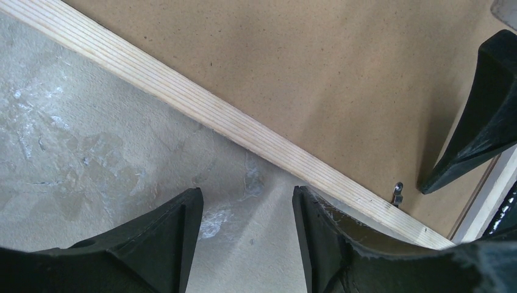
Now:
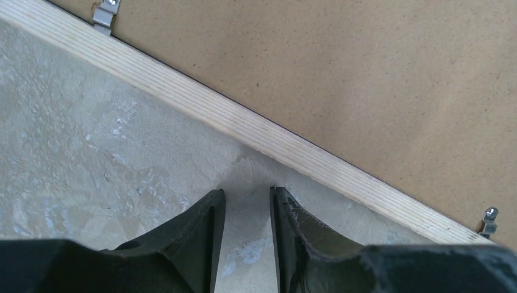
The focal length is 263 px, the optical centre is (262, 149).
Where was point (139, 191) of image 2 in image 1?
[85, 161]
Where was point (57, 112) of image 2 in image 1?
out of view
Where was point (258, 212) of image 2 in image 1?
[218, 183]
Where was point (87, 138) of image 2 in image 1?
[16, 96]
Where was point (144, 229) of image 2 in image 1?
[89, 206]
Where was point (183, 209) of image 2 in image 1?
[138, 182]
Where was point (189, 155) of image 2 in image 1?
[148, 121]
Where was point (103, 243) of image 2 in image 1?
[31, 228]
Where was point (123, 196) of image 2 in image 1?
[63, 167]
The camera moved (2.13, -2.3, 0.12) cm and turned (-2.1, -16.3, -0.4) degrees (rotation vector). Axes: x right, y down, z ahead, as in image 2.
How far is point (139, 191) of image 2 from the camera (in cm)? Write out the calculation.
Same point in image 1: (85, 161)
Lens distortion: small
With the camera's turn undone = (85, 161) rotated by (2.1, 16.3, 0.4) degrees = (178, 150)
Shift in y = 150 - 191 = -41 px
Pixels from centre = 150 - 149 = 1 px
Depth = (focal length * move down - pixels from centre * move ahead) / shift = (263 * (-2.3) - 1 * 0.12) / (-41) = (-604.9 - 0.12) / (-41) = -605.02 / (-41) = 14.8 cm
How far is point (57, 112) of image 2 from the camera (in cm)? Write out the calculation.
Same point in image 1: out of view, so can't triangulate
Depth ~ 13.4 cm
